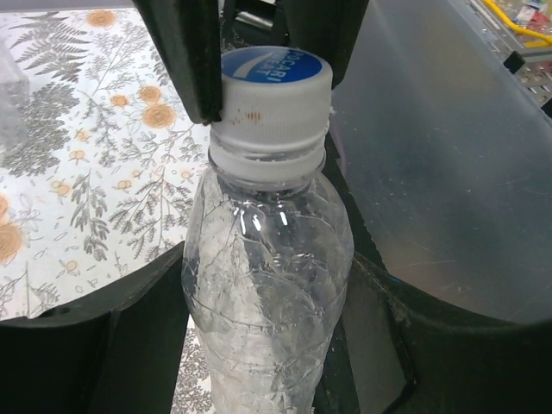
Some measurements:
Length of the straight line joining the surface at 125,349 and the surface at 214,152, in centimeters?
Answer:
My estimate is 5.2 centimeters.
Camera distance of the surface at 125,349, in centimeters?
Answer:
About 7.8 centimeters from the camera.
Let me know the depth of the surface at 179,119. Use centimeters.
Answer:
Maybe 42.7 centimeters.
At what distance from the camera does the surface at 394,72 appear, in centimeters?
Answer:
It's about 53.6 centimeters away.
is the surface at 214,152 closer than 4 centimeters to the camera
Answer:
No.
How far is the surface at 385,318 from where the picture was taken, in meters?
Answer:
About 0.086 meters from the camera.
